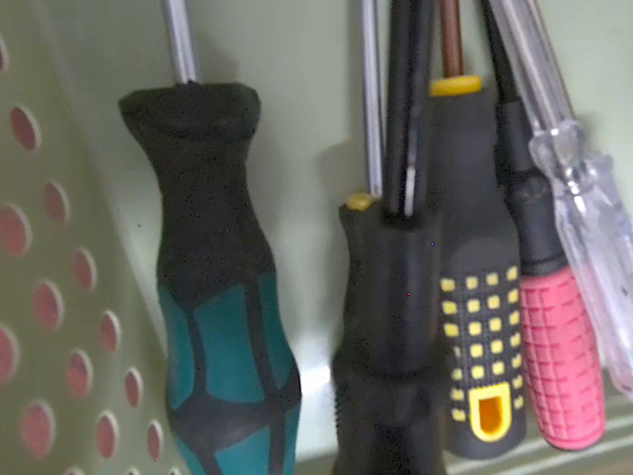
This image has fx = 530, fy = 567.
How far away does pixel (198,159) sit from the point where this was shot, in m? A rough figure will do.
about 0.12 m

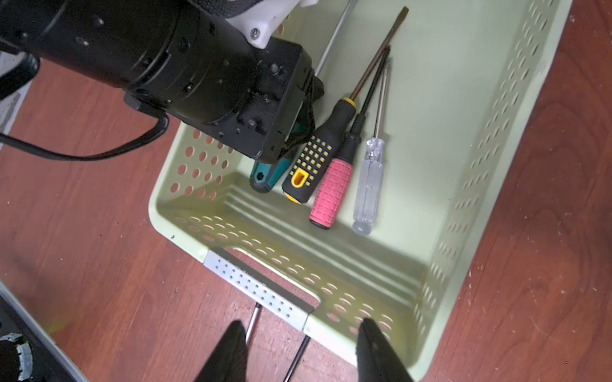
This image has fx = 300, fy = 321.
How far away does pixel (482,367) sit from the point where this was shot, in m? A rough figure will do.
about 0.22 m

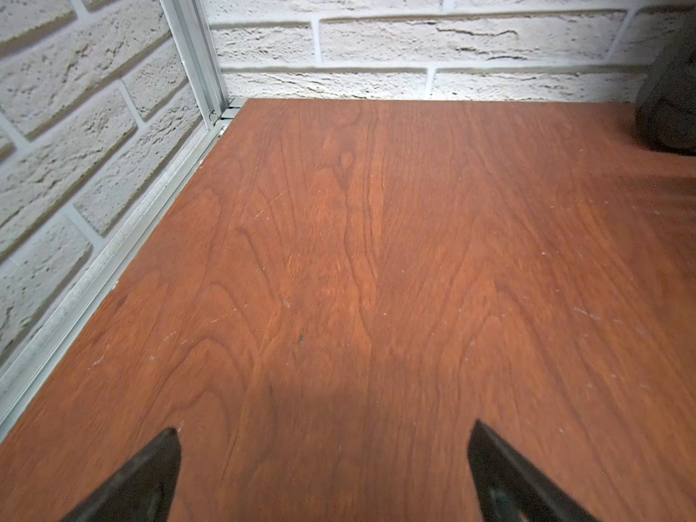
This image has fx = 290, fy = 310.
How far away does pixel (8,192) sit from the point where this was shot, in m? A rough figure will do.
about 0.19 m

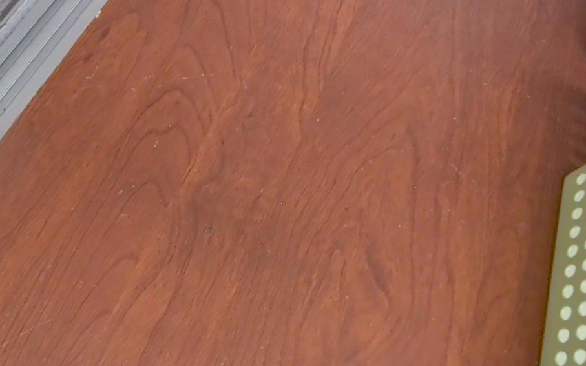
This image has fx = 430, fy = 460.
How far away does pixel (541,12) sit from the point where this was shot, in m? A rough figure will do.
about 0.46 m

